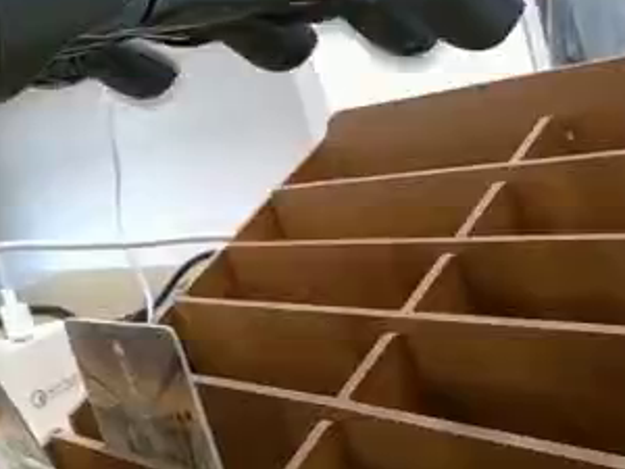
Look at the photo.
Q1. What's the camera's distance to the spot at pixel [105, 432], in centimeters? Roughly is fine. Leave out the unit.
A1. 22

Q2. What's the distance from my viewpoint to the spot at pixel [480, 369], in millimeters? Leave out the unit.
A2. 175

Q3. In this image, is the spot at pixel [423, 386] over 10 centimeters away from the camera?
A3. Yep

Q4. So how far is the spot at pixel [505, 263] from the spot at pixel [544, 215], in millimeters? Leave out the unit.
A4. 23

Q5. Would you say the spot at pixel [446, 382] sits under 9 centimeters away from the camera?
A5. Nope

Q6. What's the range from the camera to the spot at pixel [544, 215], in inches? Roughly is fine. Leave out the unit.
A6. 8

